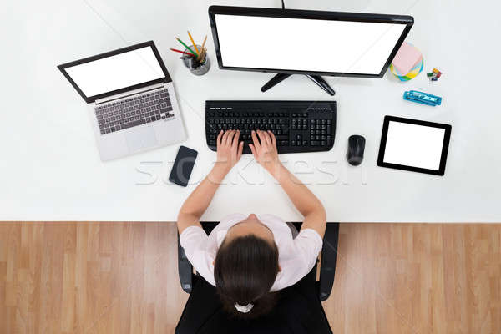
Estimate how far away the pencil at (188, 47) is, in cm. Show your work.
Edges: (176, 37), (197, 56)
Actual span across the view ~ 9.4 cm
Apparent span = sqrt((197 - 176)**2 + (56 - 37)**2) = 28 px
Focal length ~ 310 px
Depth = focal length * actual span / apparent span = 310 * 9.4 / 28 = 104.1 cm
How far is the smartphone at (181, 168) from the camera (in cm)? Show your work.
Edges: (189, 147), (176, 184)
Actual span across the view ~ 13.9 cm
Apparent span = sqrt((189 - 176)**2 + (184 - 147)**2) = 39 px
Depth = focal length * actual span / apparent span = 310 * 13.9 / 39 = 110.5 cm
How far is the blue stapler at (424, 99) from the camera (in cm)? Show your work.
Edges: (403, 94), (441, 102)
Actual span across the view ~ 13.4 cm
Apparent span = sqrt((441 - 403)**2 + (102 - 94)**2) = 39 px
Depth = focal length * actual span / apparent span = 310 * 13.4 / 39 = 106.5 cm
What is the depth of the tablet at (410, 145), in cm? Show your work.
Edges: (380, 140), (448, 151)
Actual span across the view ~ 23.8 cm
Apparent span = sqrt((448 - 380)**2 + (151 - 140)**2) = 69 px
Depth = focal length * actual span / apparent span = 310 * 23.8 / 69 = 106.9 cm
